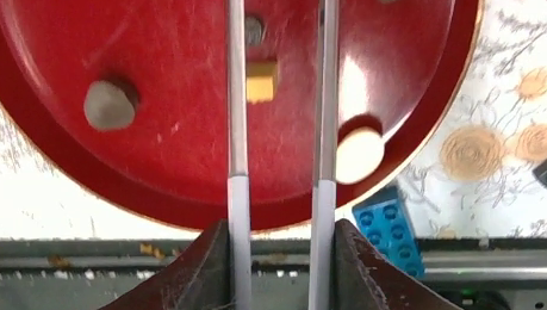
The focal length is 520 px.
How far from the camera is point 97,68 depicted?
0.338 metres

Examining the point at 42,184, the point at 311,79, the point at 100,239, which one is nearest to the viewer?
the point at 311,79

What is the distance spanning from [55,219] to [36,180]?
35 mm

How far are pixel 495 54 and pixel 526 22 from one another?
2.4 centimetres

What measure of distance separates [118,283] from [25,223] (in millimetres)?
86

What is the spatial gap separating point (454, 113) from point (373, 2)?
86 mm

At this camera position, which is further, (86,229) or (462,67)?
(86,229)

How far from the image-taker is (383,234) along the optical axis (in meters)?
0.340

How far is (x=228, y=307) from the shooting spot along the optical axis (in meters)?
0.128

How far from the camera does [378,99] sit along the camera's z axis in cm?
31.8

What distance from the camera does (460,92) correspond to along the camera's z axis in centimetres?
31.3

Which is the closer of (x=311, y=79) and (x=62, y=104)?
(x=311, y=79)

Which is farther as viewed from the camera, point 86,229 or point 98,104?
point 86,229

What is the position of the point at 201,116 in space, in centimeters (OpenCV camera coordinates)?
(-4.7, -2.5, 34.1)

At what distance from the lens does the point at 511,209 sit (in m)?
0.341

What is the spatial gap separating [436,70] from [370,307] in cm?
24.7

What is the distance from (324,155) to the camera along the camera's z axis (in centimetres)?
14.0

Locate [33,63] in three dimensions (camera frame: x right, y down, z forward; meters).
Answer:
(-0.158, -0.060, 0.343)

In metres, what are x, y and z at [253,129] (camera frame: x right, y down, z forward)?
(-0.013, -0.017, 0.340)

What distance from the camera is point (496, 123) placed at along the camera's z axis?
1.043ft

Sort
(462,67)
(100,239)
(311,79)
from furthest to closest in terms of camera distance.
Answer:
(100,239), (311,79), (462,67)

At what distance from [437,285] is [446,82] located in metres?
0.157

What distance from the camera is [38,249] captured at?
431 mm
